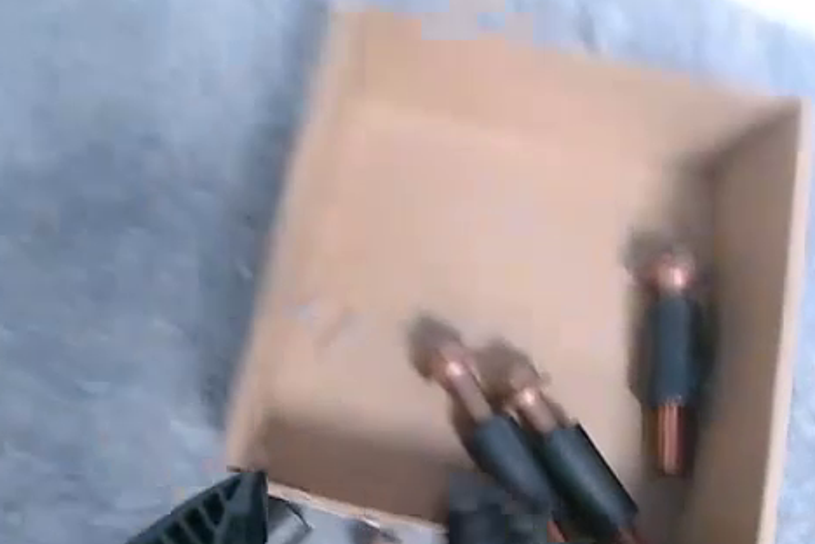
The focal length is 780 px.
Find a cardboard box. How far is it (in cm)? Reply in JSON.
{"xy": [478, 180], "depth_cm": 28.6}
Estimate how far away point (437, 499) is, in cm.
26.0
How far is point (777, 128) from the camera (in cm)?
25.1
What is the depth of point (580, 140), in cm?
28.8
